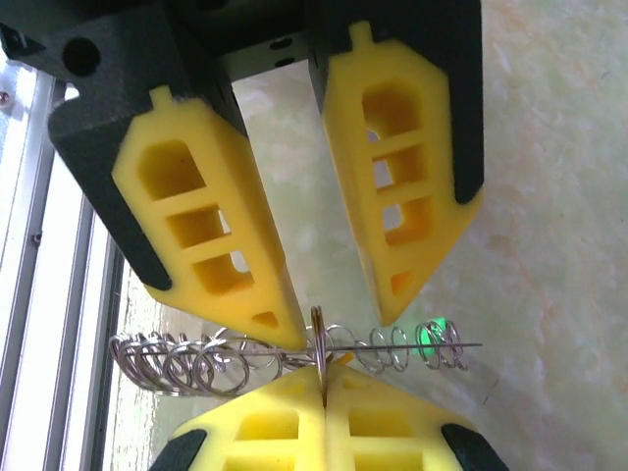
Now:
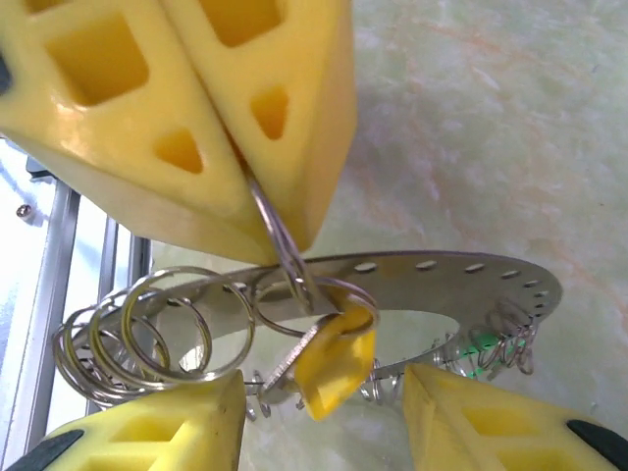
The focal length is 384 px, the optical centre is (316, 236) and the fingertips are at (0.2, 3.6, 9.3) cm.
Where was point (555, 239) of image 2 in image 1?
[513, 239]
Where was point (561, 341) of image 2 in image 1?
[491, 328]
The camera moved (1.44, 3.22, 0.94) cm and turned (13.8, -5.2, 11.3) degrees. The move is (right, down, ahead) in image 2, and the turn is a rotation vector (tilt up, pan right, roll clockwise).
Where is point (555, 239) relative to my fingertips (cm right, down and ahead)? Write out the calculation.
Same point in image 1: (513, 239)
Lens distortion: small
Corrected for the turn = (513, 239) rotated by (-13.8, 5.2, -11.3) degrees = (570, 290)
Disparity in y = 290 - 239 = 51 px
Pixels from centre = 290 - 236 = 54 px
Depth = (focal length * move down - pixels from centre * move ahead) / disparity = (384 * 3.22 - 54 * 0.94) / 51 = (1236.48 - 50.76) / 51 = 1185.72 / 51 = 23.2 cm
Right of the camera: about 14.6 cm
Down from the camera: about 0.2 cm
Offset = (right, down, depth) - fingertips = (14.6, 0.2, 23.2) - (0.2, 3.6, 9.3) = (14.4, -3.4, 13.9) cm
Between the fingers? no
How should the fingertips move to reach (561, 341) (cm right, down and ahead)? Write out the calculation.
Same point in image 1: (491, 328)
Lens distortion: small
Corrected for the turn = (491, 328) rotated by (-13.8, 5.2, -11.3) degrees = (579, 395)
Disparity in y = 395 - 341 = 54 px
Pixels from centre = 395 - 236 = 159 px
Depth = (focal length * move down - pixels from centre * move ahead) / disparity = (384 * 3.22 - 159 * 0.94) / 54 = (1236.48 - 149.46) / 54 = 1087.02 / 54 = 20.1 cm
Right of the camera: about 13.0 cm
Down from the camera: about 5.6 cm
Offset = (right, down, depth) - fingertips = (13.0, 5.6, 20.1) - (0.2, 3.6, 9.3) = (12.8, 2.0, 10.8) cm
Between the fingers? no
